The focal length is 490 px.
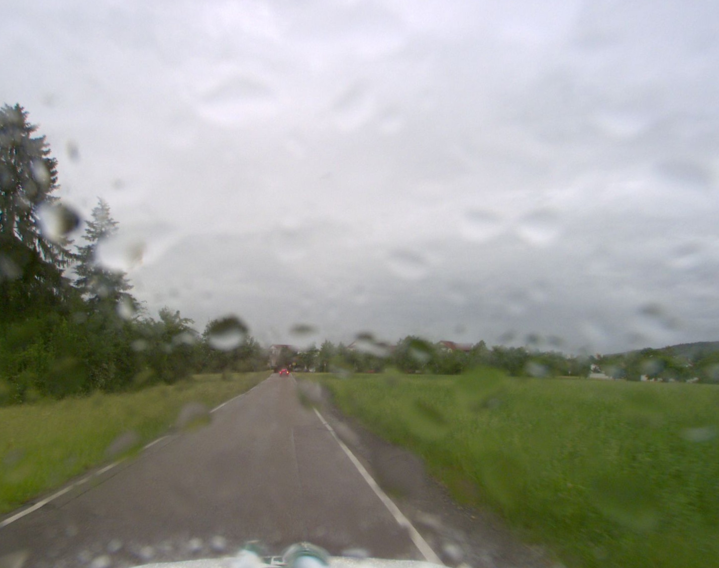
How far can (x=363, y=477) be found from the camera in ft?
22.5

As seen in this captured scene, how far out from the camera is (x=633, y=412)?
11.9 metres

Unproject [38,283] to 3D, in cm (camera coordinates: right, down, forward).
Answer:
(-1950, -27, 2732)

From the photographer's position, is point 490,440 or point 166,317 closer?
point 490,440

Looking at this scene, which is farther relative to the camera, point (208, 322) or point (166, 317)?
point (208, 322)

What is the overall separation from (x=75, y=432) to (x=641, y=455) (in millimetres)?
8762

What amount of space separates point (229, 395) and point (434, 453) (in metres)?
22.4

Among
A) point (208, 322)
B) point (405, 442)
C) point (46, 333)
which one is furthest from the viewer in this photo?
point (208, 322)

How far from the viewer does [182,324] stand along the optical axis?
151 feet

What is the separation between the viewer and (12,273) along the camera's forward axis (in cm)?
2937

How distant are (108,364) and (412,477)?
28624 millimetres

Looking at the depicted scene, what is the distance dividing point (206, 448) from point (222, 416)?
7212 millimetres

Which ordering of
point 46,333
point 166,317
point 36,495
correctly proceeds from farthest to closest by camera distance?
point 166,317 → point 46,333 → point 36,495

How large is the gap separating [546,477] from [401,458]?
3899mm

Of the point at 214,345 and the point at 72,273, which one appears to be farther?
the point at 214,345

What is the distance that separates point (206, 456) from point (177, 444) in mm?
1879

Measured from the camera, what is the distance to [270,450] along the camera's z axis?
357 inches

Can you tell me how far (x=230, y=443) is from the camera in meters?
9.82

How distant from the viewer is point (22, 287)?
26643mm

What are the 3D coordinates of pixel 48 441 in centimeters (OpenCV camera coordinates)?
(-545, 265, 749)

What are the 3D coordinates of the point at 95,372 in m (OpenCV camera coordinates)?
(-16.61, 5.29, 28.02)

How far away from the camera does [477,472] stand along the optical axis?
648 centimetres

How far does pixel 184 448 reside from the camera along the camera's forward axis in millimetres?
9133
